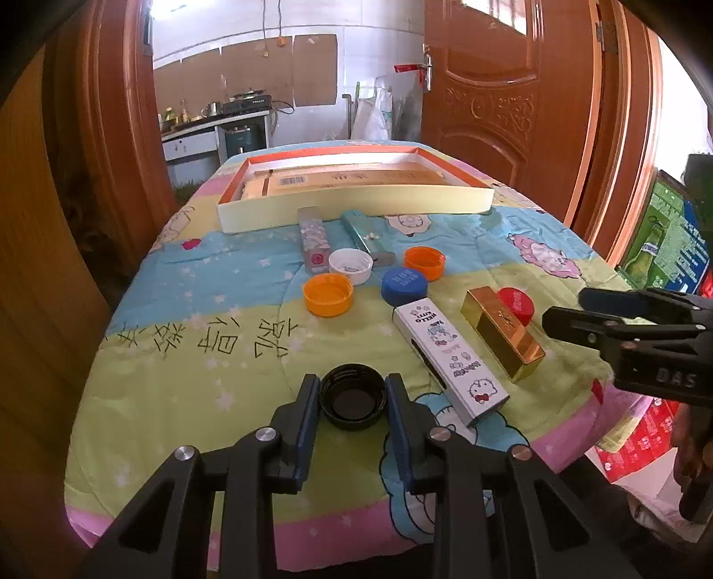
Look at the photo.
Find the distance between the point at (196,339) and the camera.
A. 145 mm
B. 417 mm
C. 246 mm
A
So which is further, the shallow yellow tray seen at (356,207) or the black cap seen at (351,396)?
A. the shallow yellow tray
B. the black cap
A
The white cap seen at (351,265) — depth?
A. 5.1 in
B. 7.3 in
B
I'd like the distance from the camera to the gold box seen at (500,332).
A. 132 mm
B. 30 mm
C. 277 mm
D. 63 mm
A
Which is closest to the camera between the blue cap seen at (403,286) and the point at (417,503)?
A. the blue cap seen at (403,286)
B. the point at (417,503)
B
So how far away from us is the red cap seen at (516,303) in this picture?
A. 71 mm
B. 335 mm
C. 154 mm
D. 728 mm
C
